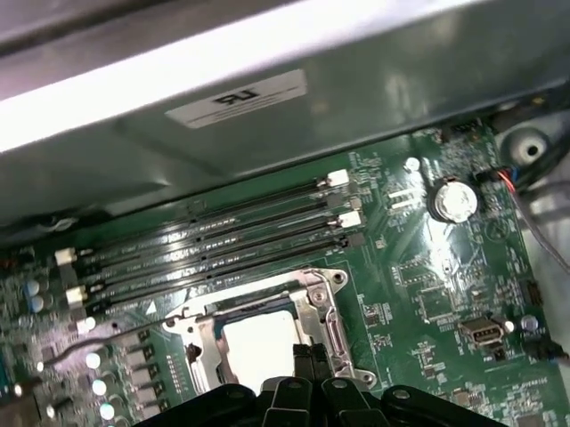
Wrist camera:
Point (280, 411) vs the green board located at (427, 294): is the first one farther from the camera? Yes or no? No
